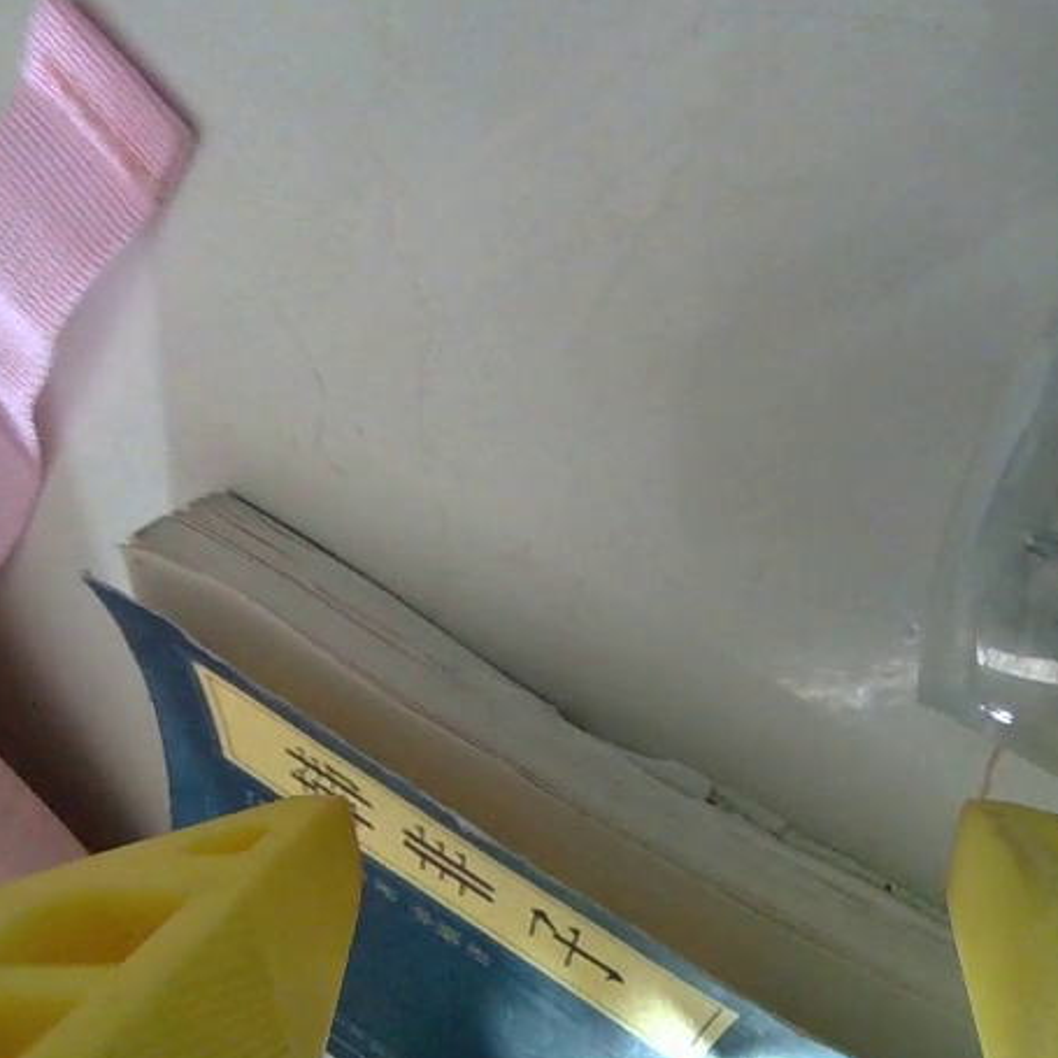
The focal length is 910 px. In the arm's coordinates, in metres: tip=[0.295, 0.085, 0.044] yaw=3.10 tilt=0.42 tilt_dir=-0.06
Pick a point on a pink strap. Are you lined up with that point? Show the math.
Pink strap: pixel (40, 212)
Going straight down, the gripper lands at: (744, 692)
Error right in the image: about -0.108 m
Error up in the image: about 0.054 m
Image right, in the arm's axes = (cos(yaw), sin(yaw)) = (cos(3.10), sin(3.10)) = (-0.999, 0.042)
Image up, in the arm's axes = (-sin(yaw), cos(yaw)) = (-0.042, -0.999)
Move = error right * image right + error up * image up = -0.108 * (-0.999, 0.042) + 0.054 * (-0.042, -0.999) = (0.106, -0.058) m
Target = tip + move = (0.295, 0.085) + (0.106, -0.058) = (0.401, 0.027) m
Length of the move = sqrt(0.106^2 + (-0.058)^2) = 0.121 m
Lined up (within 0.02 m)? 0.121 >= 0.02, so no
